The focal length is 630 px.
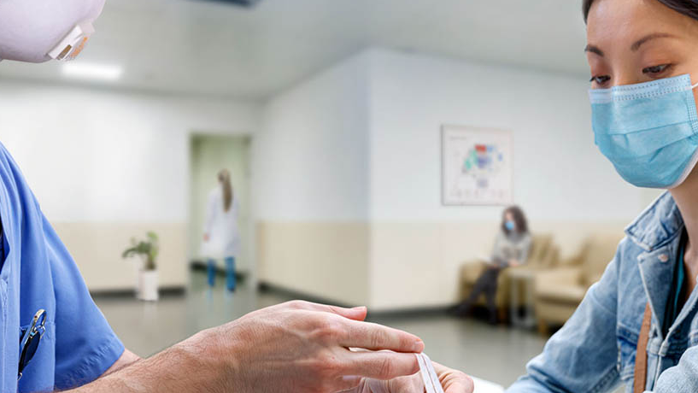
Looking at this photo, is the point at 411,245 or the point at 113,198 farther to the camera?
the point at 113,198

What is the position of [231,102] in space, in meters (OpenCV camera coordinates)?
(-1.73, -1.38, 9.24)

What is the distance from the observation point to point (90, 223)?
8267 millimetres

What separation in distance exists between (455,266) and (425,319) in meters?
0.67

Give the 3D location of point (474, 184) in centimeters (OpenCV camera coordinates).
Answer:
(142, -14, 709)

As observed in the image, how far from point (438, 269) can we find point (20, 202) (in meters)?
6.17

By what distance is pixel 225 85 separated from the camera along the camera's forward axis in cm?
828

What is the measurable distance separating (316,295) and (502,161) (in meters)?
2.74

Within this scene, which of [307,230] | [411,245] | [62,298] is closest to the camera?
[62,298]

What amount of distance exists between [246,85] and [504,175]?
3519mm

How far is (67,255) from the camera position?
97cm

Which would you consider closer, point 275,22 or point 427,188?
point 275,22

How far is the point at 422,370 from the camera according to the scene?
2.78ft

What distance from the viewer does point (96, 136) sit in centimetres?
836

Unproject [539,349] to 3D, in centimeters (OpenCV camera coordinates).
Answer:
(153, 122, 504)

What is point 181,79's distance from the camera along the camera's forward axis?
26.0ft

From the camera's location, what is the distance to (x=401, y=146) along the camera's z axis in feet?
22.2

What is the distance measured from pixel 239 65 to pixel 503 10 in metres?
3.17

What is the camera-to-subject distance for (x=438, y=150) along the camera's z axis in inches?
272

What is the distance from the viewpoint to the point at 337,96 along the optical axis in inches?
286

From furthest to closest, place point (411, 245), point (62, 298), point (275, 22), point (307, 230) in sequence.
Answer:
point (307, 230)
point (411, 245)
point (275, 22)
point (62, 298)

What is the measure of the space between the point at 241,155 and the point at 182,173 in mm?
1264
